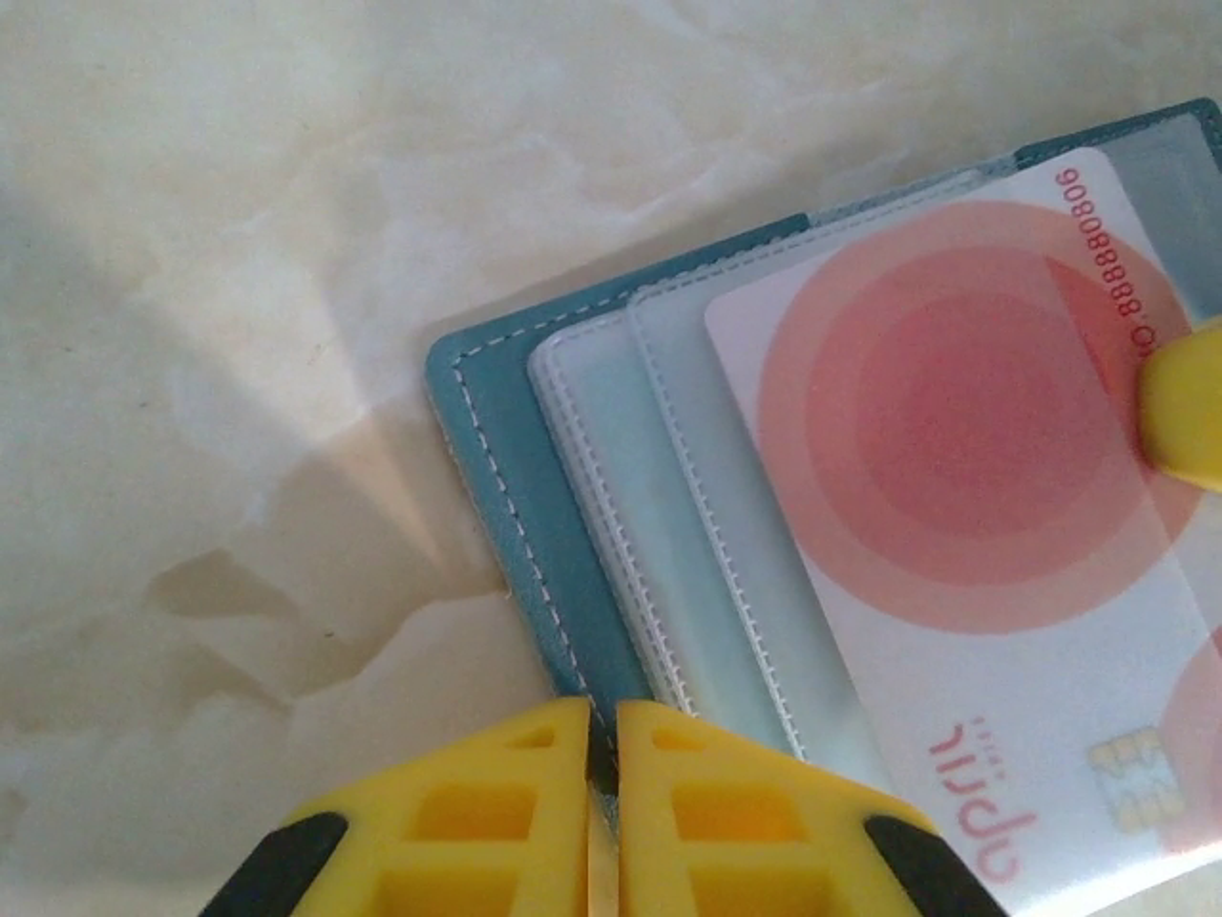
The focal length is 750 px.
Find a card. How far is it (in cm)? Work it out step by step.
Location: (930, 377)
Endpoints: (905, 221), (1176, 869)
Apparent size = sqrt((1176 - 905)**2 + (869 - 221)**2) = 702 px
Actual size ~ 8.7 cm
Depth = focal length * actual size / apparent size = 750 * 8.7 / 702 = 9.3 cm
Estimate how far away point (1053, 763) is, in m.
0.09
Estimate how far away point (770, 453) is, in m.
0.09
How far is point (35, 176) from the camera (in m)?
0.09
